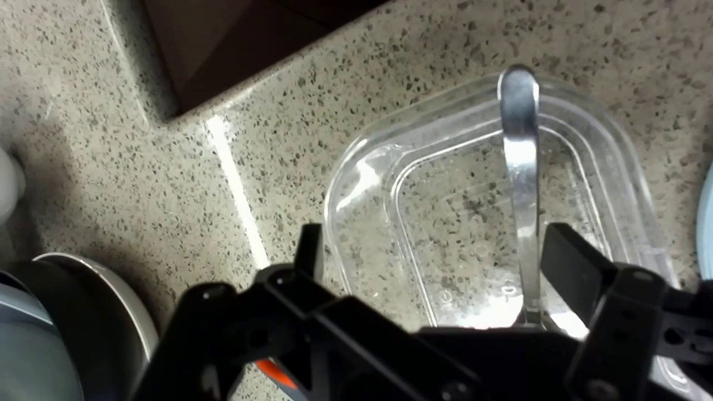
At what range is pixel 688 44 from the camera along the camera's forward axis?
0.174 m

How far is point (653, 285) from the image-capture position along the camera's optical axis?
113mm

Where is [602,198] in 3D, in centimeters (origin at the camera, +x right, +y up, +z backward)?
(11.7, 0.1, -19.7)

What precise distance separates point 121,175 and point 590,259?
34.1 cm

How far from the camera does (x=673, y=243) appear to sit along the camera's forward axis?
0.618 feet

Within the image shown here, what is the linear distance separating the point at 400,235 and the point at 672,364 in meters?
0.145

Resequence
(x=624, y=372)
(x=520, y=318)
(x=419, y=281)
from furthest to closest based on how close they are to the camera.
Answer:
1. (x=419, y=281)
2. (x=520, y=318)
3. (x=624, y=372)

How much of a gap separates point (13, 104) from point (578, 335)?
48.7 centimetres

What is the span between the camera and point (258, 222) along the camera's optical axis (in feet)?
0.944

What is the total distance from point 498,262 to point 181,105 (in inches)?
10.66

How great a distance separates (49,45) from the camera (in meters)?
0.343

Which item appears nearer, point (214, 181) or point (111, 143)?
point (214, 181)

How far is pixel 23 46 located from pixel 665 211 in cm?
48.5

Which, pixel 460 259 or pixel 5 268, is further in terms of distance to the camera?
pixel 5 268

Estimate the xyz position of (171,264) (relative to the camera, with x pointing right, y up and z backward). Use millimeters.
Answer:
(-152, -51, -331)

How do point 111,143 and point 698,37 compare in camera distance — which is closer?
point 698,37

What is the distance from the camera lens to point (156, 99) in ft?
1.037

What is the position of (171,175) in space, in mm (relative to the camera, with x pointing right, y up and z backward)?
(-144, 20, -314)

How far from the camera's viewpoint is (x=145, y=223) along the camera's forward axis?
0.335 metres

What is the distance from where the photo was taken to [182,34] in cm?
37.4

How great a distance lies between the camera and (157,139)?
0.313 meters

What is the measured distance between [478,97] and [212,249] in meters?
0.219

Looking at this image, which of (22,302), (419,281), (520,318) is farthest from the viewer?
(22,302)
